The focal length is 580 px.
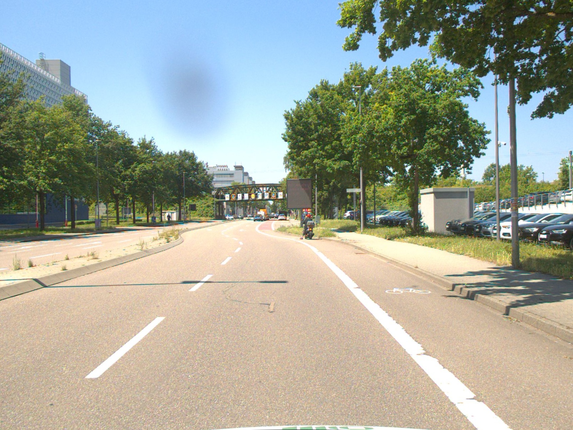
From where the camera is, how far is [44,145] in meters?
60.5

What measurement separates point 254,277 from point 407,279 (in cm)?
366

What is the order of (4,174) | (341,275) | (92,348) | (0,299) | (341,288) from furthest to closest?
(4,174), (341,275), (341,288), (0,299), (92,348)

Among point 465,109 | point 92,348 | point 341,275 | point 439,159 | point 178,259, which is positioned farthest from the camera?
point 465,109

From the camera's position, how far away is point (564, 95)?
52.0 feet

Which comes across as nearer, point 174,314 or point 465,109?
point 174,314

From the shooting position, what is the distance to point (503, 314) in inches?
350

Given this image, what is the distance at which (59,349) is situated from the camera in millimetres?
6635

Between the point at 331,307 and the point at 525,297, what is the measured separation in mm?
3227

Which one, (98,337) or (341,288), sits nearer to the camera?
(98,337)

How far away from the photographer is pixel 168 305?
9.69 metres

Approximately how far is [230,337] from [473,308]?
4.31m

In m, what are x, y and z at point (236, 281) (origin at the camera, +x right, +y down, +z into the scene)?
(-1.14, 1.45, 13.27)

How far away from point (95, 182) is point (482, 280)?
6435 cm

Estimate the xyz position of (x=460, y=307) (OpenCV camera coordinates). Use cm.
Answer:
(291, 148, 966)

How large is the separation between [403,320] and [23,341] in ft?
16.6

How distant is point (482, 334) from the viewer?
7.43 m

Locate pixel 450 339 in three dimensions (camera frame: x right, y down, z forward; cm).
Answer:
(202, 147, 710)

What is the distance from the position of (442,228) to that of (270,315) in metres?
28.5

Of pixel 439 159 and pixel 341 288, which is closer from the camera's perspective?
pixel 341 288

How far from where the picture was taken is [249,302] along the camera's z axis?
32.9 ft

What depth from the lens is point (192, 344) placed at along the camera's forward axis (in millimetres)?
6903

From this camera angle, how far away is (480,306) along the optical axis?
380 inches
